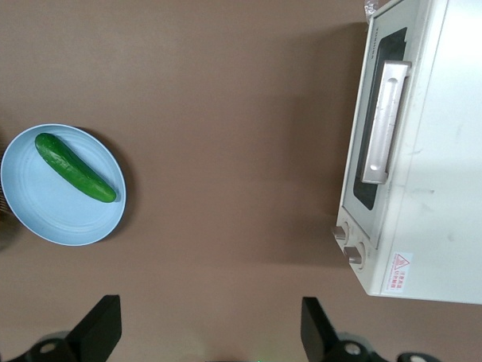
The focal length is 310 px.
The distance from the fingertips to the silver bar handle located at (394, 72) is 29.9 cm.
